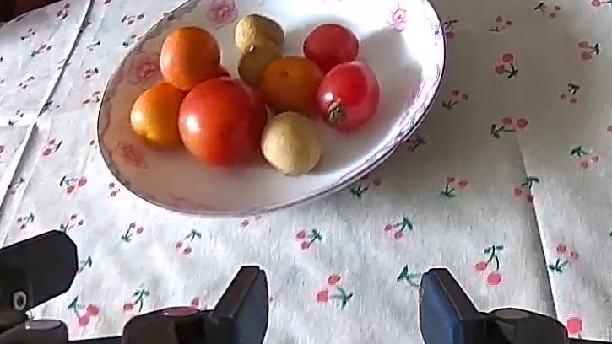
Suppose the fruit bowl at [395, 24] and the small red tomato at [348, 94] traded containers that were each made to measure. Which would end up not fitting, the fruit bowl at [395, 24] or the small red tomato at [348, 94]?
the fruit bowl
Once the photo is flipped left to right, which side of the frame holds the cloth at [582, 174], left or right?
left
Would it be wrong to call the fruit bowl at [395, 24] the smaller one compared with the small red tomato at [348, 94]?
yes
